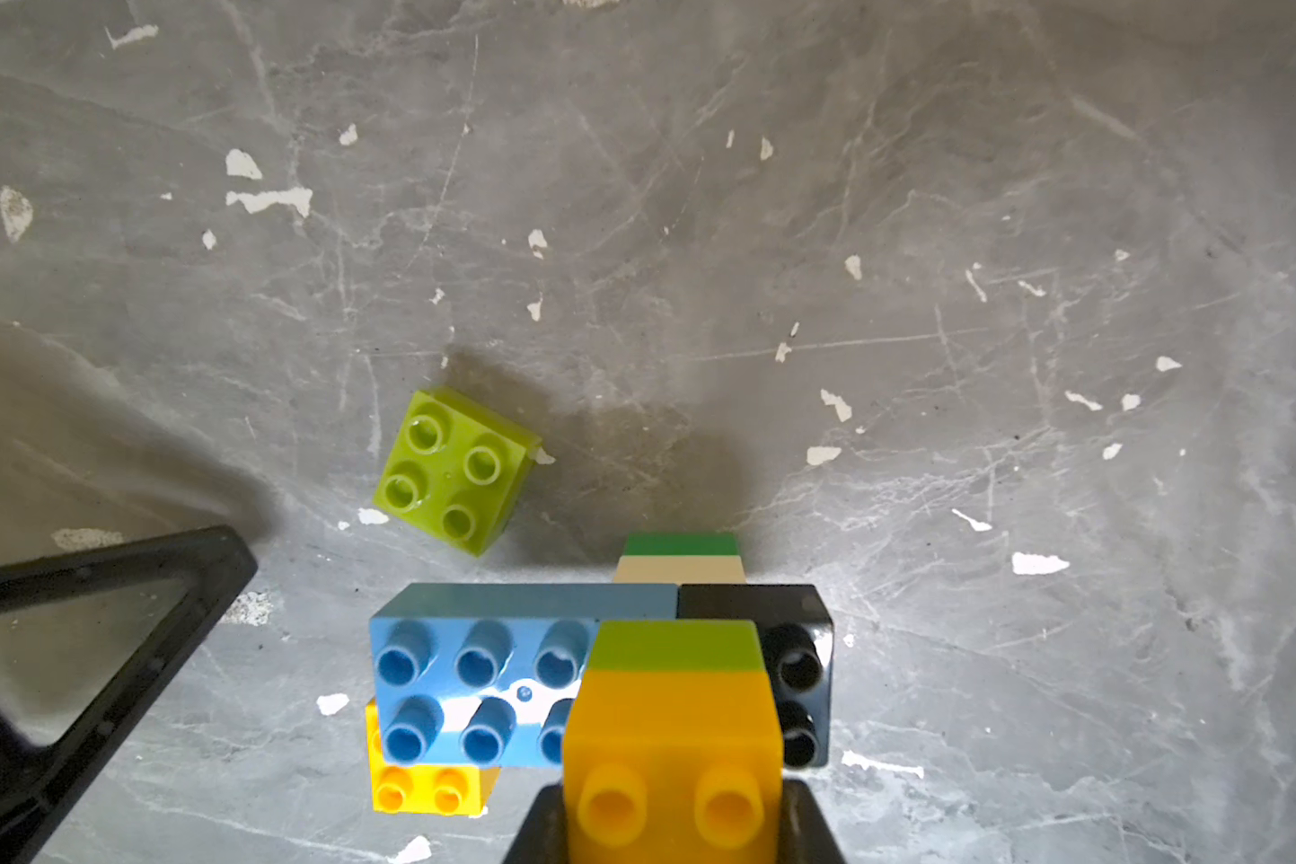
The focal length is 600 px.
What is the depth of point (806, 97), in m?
0.15
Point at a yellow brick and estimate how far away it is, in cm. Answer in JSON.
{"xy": [670, 736], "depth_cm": 8.4}
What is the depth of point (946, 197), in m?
0.15
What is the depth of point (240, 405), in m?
0.16
